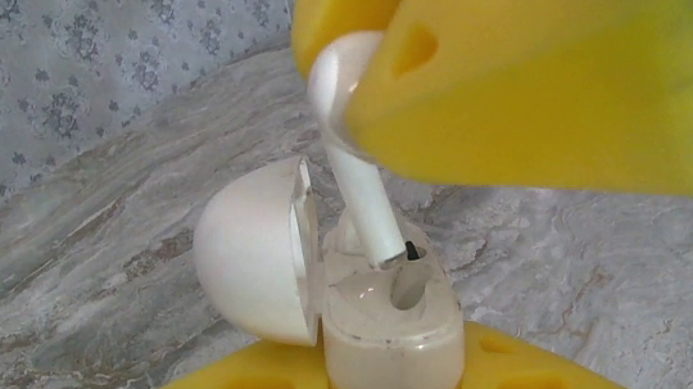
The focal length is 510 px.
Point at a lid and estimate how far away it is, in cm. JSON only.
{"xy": [257, 229], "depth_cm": 6.8}
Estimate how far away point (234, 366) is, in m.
0.071
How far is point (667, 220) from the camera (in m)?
0.372
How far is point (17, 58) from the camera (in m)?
0.484
